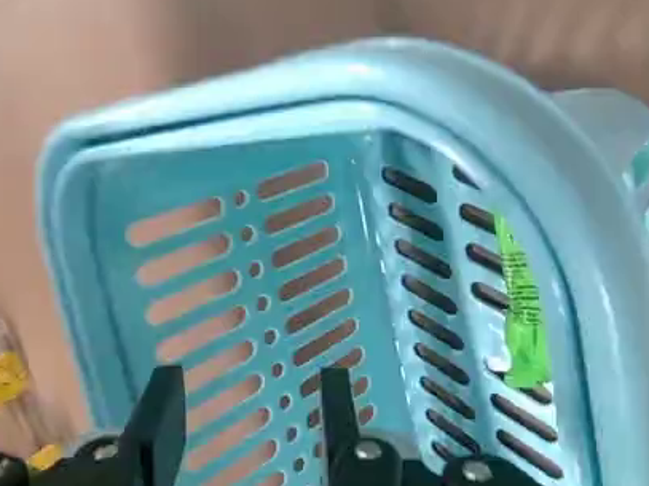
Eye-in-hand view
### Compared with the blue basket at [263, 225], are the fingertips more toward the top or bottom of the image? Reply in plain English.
The fingertips are closer to the bottom edge than the blue basket at [263, 225].

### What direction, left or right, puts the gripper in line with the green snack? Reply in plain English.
It's right for the green snack.

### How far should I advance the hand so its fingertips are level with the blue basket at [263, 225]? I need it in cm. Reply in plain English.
Looks like 17.0 cm.

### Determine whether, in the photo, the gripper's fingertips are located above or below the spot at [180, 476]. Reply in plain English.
In the photo, the gripper's fingertips are above the spot at [180, 476].

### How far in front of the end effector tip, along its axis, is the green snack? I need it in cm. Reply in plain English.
About 12.1 cm, forward only.

